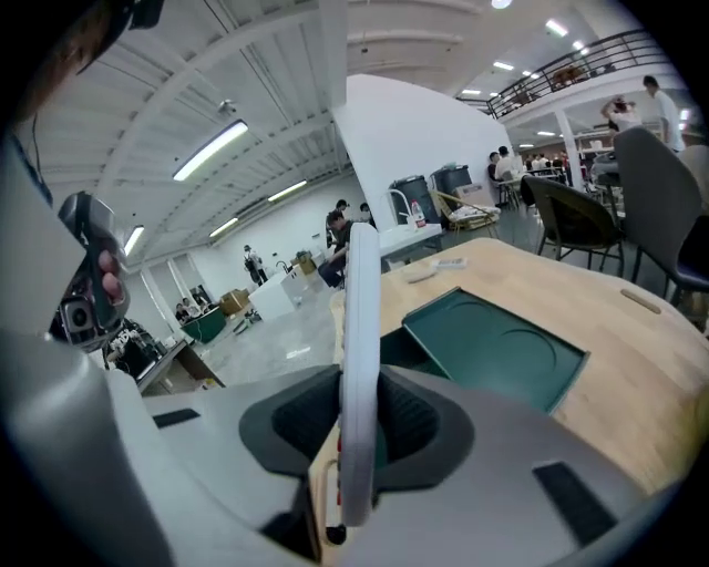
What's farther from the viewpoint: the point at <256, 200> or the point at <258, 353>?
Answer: the point at <256, 200>
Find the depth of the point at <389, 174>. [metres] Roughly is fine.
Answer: roughly 2.3 m
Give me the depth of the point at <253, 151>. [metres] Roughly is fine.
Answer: roughly 2.1 m
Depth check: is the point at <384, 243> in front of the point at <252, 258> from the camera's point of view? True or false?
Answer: true
